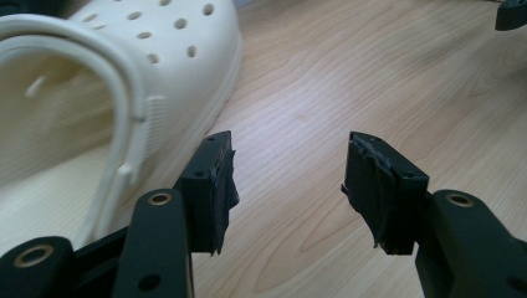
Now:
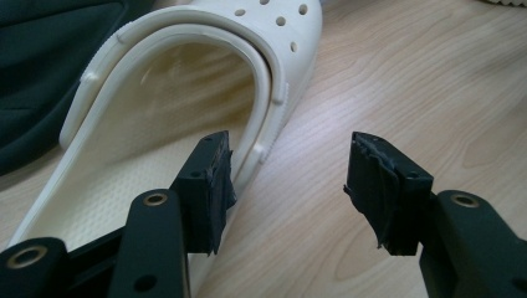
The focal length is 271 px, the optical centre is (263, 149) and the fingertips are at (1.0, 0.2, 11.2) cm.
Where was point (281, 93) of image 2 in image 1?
[140, 110]
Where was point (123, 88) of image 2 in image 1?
out of view
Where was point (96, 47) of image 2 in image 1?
out of view
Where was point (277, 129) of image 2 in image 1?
[147, 146]
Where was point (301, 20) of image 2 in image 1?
[205, 21]
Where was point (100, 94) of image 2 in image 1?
out of view
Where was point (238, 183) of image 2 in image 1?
[106, 208]
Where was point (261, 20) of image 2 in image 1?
[156, 23]
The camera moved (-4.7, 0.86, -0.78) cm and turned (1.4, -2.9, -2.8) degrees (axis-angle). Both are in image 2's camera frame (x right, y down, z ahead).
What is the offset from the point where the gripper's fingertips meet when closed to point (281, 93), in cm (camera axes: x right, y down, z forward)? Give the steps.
Match in image 1: (140, 110)
Lens distortion: small
Corrected for the turn = (140, 110) rotated by (-1.4, 2.9, 2.8) degrees = (158, 112)
Disparity in x = 158 − 281 = -123 px
Pixels from centre = 158 − 263 = -105 px
Depth = (focal length × move right − pixels from centre × move ahead) ÷ disparity = (271 × (-4.7) − (-105) × (-0.78)) ÷ (-123) = (-1273.7 − 81.9) ÷ (-123) = -1355.6 ÷ (-123) = 11.0 cm
Right of the camera = (x − centre x) × depth ÷ focal length = (281 − 263) × 11.0 ÷ 271 = 0.7 cm
Down from the camera = (y − centre y) × depth ÷ focal length = (93 − 149) × 11.0 ÷ 271 = -2.3 cm
From the fingertips = (right, down, depth) − fingertips = (0.7, -2.3, 11.0) − (1.0, 0.2, 11.2) = (-0.3, -2.5, -0.2) cm
Would closing now pinch that exact spot? no
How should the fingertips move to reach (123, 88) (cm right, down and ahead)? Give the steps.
Match in image 1: out of view, so can't triangulate
Depth ≈ 13.1 cm
Right of the camera = (x − centre x) × depth ÷ focal length = (123 − 263) × 13.1 ÷ 271 = -6.8 cm
Down from the camera = (y − centre y) × depth ÷ focal length = (88 − 149) × 13.1 ÷ 271 = -2.9 cm
From the fingertips = (right, down, depth) − fingertips = (-6.8, -2.9, 13.1) − (1.0, 0.2, 11.2) = (-7.8, -3.1, 1.9) cm
Would closing now pinch that exact spot? no
